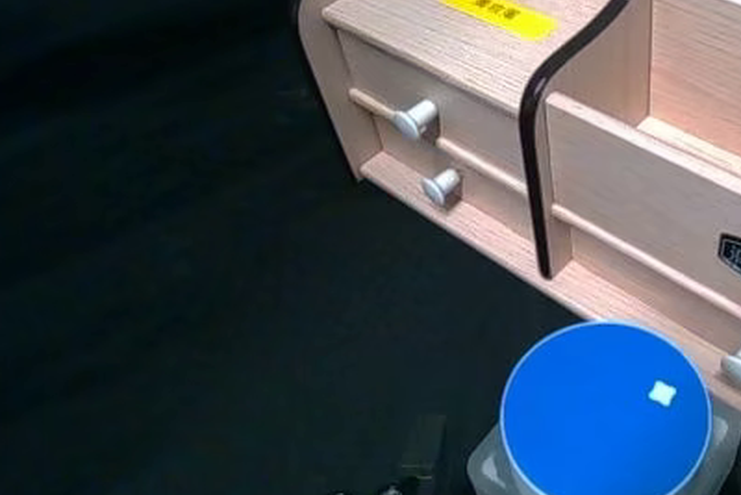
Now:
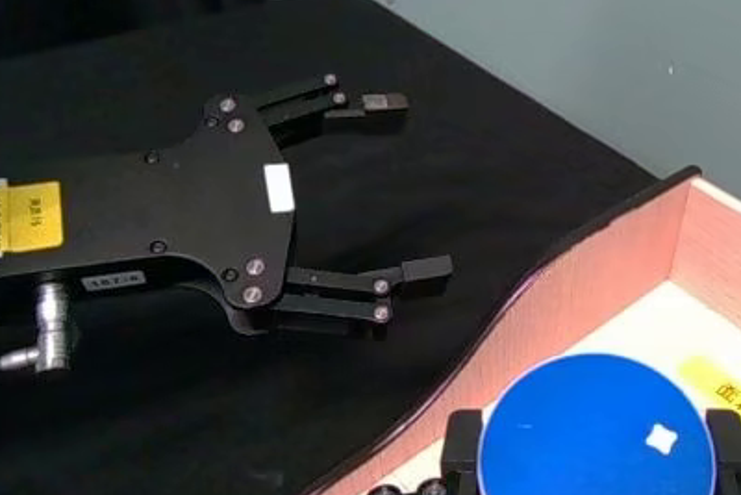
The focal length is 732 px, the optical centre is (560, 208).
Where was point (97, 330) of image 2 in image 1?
[125, 35]
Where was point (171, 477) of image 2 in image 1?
[214, 105]
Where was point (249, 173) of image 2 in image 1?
out of view
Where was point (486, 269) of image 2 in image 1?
out of view
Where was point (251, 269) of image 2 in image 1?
out of view
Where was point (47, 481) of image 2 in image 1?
[114, 122]
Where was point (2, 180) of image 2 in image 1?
out of view
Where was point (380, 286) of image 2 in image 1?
out of view
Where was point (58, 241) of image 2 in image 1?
out of view
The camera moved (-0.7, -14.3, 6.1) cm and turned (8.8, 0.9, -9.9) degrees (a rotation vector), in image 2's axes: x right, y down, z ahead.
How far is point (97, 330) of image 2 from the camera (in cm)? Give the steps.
Match in image 1: (125, 35)
Lens distortion: small
Corrected for the turn = (125, 35) rotated by (-8.8, -0.9, 9.9) degrees = (149, 78)
Parallax in y = 78 − 330 = -252 px
Pixels from centre = 78 − 208 = -130 px
Depth = (focal length × move down − pixels from centre × move ahead) ÷ parallax = (732 × (-14.3) − (-130) × 6.1) ÷ (-252) = (-10467.6 − (-793)) ÷ (-252) = -9674.6 ÷ (-252) = 38.4 cm
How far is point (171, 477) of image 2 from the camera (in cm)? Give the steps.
Match in image 1: (214, 105)
Lens distortion: small
Corrected for the turn = (214, 105) rotated by (-8.8, -0.9, 9.9) degrees = (219, 159)
Parallax in y = 159 − 477 = -318 px
Pixels from centre = 159 − 208 = -49 px
Depth = (focal length × move down − pixels from centre × move ahead) ÷ parallax = (732 × (-14.3) − (-49) × 6.1) ÷ (-318) = (-10467.6 − (-298.9)) ÷ (-318) = -10168.7 ÷ (-318) = 32.0 cm
